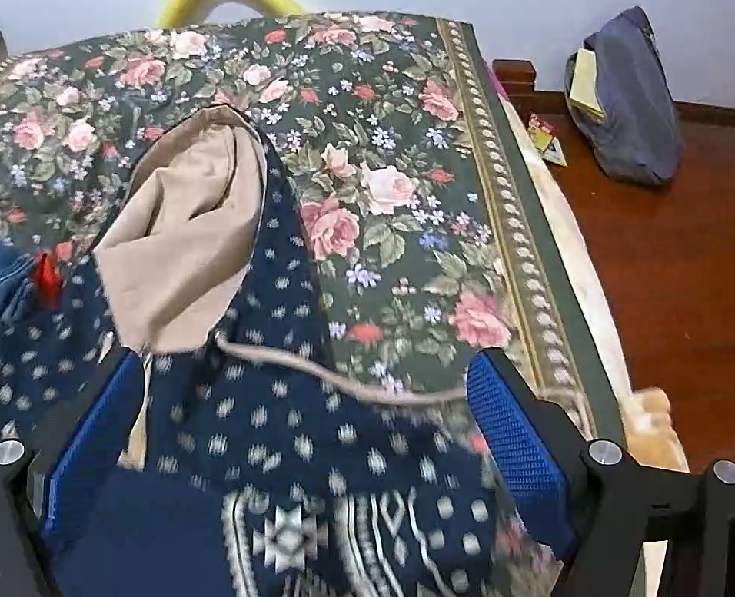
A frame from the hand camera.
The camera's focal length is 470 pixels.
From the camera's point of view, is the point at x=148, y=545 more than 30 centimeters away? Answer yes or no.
no
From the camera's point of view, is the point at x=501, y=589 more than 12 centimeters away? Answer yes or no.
yes
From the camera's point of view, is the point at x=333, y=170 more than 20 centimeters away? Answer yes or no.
yes
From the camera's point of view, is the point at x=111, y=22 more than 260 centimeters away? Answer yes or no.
no
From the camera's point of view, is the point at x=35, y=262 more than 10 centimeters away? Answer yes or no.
yes
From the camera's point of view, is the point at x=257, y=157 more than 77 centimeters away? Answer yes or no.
no
